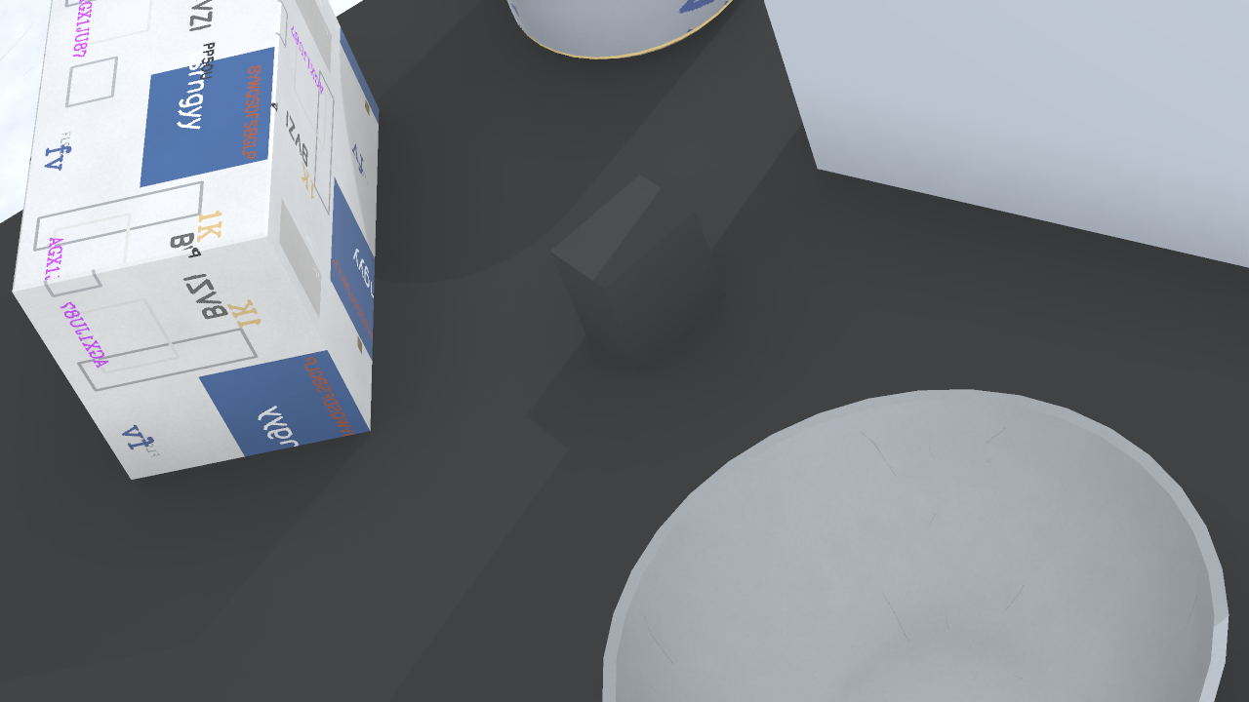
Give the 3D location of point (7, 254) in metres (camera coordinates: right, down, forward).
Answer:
(-0.178, -0.028, 0.872)

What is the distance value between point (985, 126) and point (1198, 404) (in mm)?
90

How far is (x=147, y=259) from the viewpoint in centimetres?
73.8

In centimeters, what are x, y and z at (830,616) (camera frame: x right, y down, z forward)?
(4.8, 6.2, 70.3)

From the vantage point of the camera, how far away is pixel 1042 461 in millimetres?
687

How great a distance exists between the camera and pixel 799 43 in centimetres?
76.9

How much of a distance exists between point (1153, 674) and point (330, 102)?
0.285m

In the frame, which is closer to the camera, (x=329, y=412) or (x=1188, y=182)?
(x=1188, y=182)

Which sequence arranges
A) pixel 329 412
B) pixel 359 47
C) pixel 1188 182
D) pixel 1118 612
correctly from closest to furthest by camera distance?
pixel 1118 612
pixel 1188 182
pixel 329 412
pixel 359 47

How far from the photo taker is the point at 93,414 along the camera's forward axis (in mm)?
780

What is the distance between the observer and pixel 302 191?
0.772 m

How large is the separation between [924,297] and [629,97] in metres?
0.122

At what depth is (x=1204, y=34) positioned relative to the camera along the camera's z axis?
2.258 ft

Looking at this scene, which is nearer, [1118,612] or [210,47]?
[1118,612]

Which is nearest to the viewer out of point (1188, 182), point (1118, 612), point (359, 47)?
point (1118, 612)

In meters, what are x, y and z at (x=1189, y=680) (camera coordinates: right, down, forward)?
(0.120, 0.070, 0.643)

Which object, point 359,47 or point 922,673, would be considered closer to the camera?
point 922,673

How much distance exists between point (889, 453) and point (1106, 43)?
109 mm

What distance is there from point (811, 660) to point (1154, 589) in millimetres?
83

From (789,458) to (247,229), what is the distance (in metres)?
0.146

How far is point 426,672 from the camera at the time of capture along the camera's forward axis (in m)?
0.734

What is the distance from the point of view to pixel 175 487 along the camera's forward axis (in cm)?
79.6

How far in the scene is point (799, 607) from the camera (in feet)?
2.303
